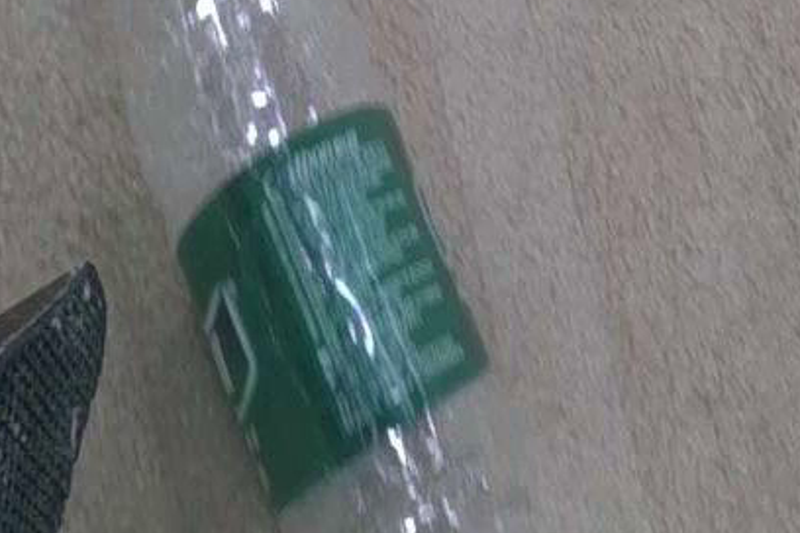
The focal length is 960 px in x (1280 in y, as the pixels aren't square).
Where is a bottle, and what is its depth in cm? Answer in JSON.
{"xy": [348, 351], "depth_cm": 20.0}
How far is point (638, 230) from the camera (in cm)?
33.3
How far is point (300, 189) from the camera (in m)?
0.204
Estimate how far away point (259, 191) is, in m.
0.205
